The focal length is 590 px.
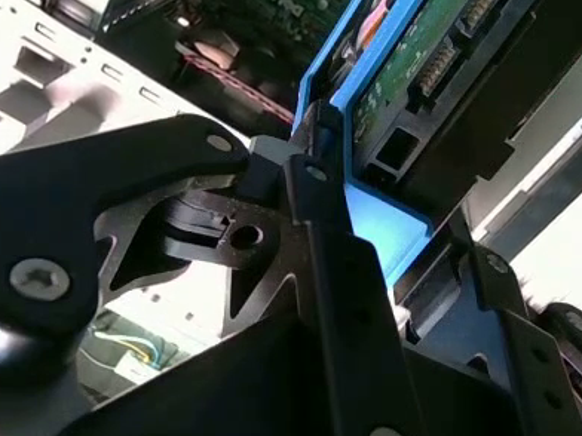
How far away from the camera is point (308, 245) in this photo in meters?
0.093

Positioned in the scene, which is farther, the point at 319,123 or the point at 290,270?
the point at 319,123

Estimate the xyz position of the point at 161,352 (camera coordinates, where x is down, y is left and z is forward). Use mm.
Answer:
(408, 391, 1821)

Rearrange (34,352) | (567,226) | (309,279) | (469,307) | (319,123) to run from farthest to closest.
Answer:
(567,226) > (319,123) > (469,307) > (309,279) > (34,352)

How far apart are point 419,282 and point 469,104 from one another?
4.2 centimetres

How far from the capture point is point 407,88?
5.00 inches

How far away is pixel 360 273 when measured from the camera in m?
0.090

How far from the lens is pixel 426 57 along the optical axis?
0.403 ft

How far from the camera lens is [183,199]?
108 mm

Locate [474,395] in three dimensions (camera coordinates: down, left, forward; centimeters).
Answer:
(2.7, -2.8, 8.7)

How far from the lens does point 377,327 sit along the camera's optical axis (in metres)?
0.082

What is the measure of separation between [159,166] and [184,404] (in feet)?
0.143

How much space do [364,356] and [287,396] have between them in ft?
0.037

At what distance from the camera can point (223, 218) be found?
0.112 m

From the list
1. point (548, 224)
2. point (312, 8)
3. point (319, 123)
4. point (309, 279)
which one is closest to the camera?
point (309, 279)

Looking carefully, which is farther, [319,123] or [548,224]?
[548,224]

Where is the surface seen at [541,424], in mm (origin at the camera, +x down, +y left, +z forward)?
(29, -35, 80)

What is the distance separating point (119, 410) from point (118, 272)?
3.9 cm

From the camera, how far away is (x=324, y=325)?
0.258 ft

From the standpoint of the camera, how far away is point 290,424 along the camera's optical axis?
0.072 meters

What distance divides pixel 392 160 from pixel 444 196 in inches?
0.57

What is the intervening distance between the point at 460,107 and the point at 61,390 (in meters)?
0.091
